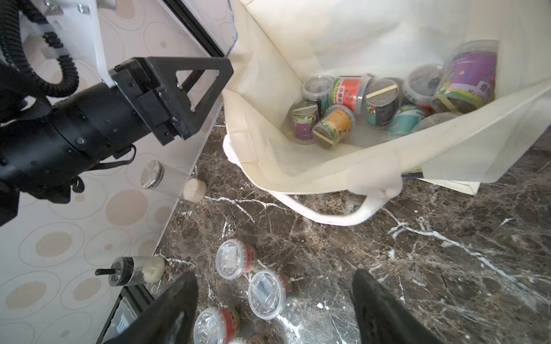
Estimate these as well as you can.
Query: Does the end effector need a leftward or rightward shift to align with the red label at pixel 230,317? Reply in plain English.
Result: In this image, the red label at pixel 230,317 sits on the gripper's left.
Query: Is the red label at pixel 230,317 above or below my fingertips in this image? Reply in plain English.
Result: The red label at pixel 230,317 appears below the fingertips in the image.
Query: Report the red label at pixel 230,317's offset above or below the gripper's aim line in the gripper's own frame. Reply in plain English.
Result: The up/down move of the end effector in its own frame that lines it up with the red label at pixel 230,317 is 0.322 metres down.
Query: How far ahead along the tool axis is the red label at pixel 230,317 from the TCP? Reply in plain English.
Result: The along-axis distance from the fingertips to the red label at pixel 230,317 works out to 0.156 metres.
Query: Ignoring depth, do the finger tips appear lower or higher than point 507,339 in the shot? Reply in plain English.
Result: The finger tips are higher in the shot.
